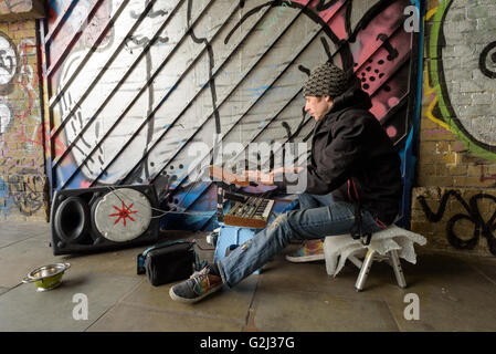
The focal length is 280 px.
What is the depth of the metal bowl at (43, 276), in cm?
195.6
